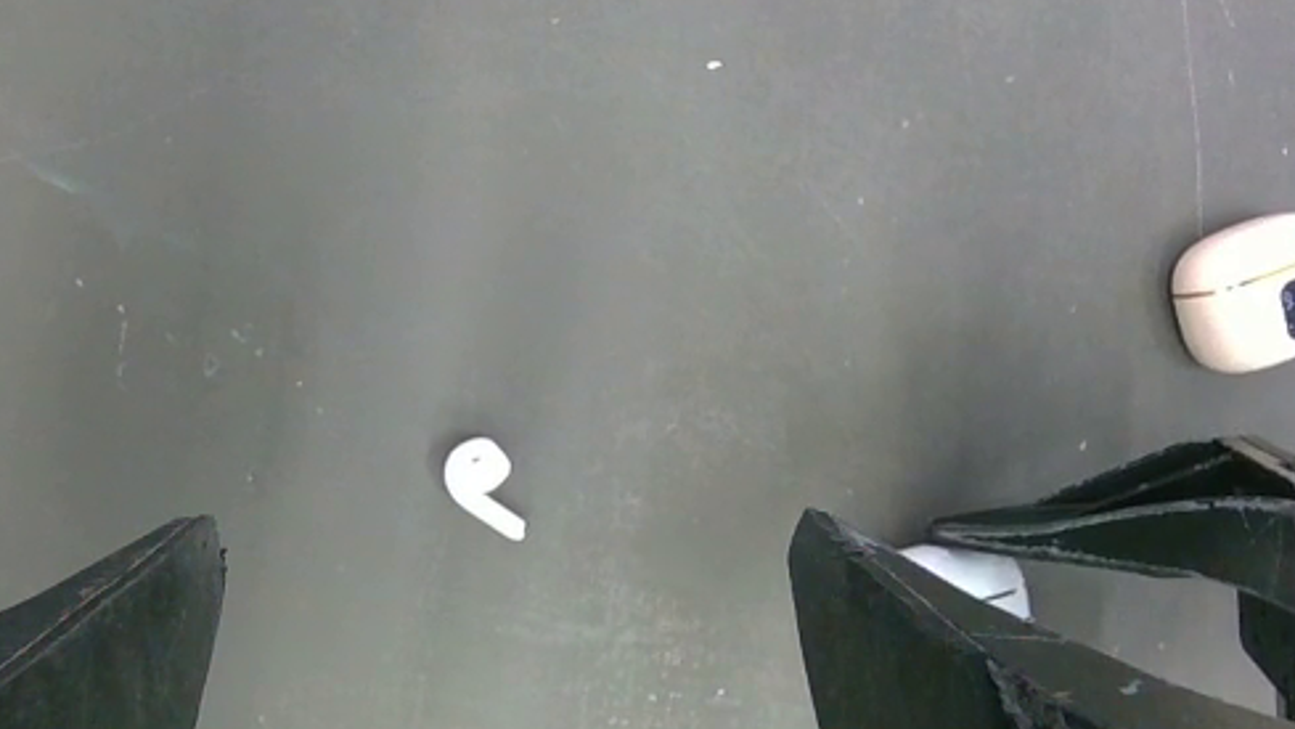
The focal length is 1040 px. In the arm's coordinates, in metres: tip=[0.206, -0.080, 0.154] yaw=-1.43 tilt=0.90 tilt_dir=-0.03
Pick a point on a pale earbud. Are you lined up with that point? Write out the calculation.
Pale earbud: pixel (478, 462)
Where the gripper would land if lowered vertically: (399, 482)
Error right in the image ~ 0.021 m
Error up in the image ~ 0.006 m
Image right, in the arm's axes = (cos(yaw), sin(yaw)) = (cos(-1.43), sin(-1.43)) = (0.140, -0.990)
Image up, in the arm's axes = (-sin(yaw), cos(yaw)) = (0.990, 0.140)
Move = error right * image right + error up * image up = 0.021 * (0.140, -0.990) + 0.006 * (0.990, 0.140) = (0.009, -0.020) m
Goal = tip + move = (0.206, -0.080) + (0.009, -0.020) = (0.215, -0.100) m
Length of the move = sqrt(0.009**2 + (-0.020)**2) = 0.022 m
Lined up (within 0.02 m)? 0.022 >= 0.02, so no
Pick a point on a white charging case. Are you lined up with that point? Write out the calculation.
White charging case: pixel (1251, 290)
Where the gripper would land if lowered vertically: (399, 482)
Error right in the image ~ 0.256 m
Error up in the image ~ 0.057 m
Image right, in the arm's axes = (cos(yaw), sin(yaw)) = (cos(-1.43), sin(-1.43)) = (0.140, -0.990)
Image up, in the arm's axes = (-sin(yaw), cos(yaw)) = (0.990, 0.140)
Move = error right * image right + error up * image up = 0.256 * (0.140, -0.990) + 0.057 * (0.990, 0.140) = (0.092, -0.245) m
Goal = tip + move = (0.206, -0.080) + (0.092, -0.245) = (0.298, -0.325) m
Length of the move = sqrt(0.092**2 + (-0.245)**2) = 0.262 m
Lined up (within 0.02 m)? 0.262 >= 0.02, so no
